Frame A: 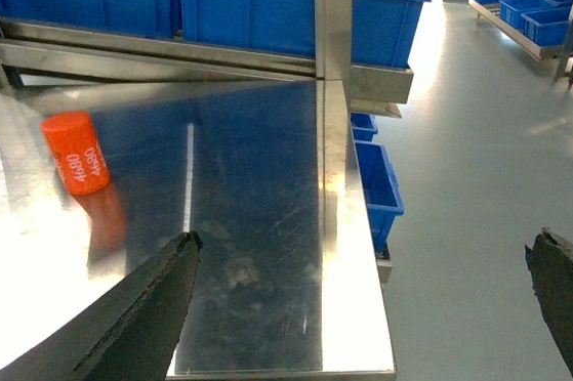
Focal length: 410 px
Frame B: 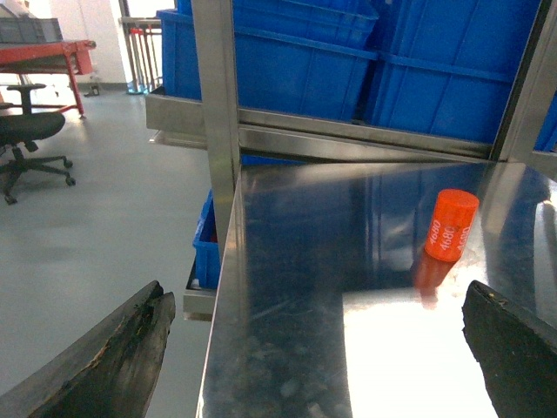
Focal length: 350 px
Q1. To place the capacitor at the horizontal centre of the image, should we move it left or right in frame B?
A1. left

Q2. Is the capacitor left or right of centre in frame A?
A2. left

